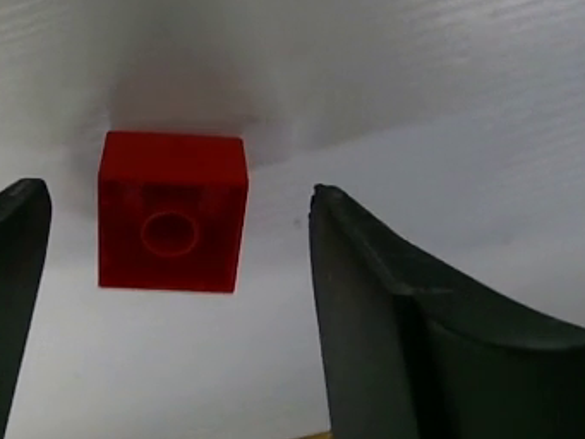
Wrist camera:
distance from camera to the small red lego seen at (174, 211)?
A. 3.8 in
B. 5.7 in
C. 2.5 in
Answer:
B
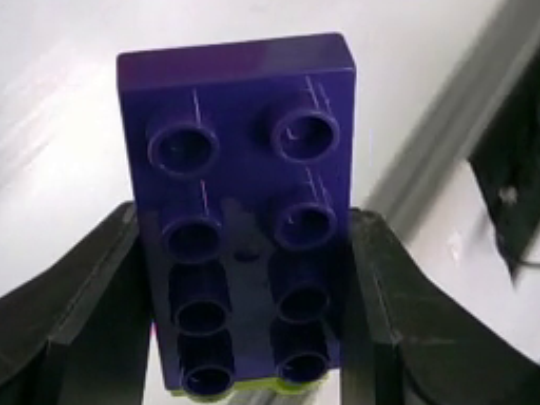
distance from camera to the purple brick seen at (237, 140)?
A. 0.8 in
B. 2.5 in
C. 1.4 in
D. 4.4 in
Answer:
D
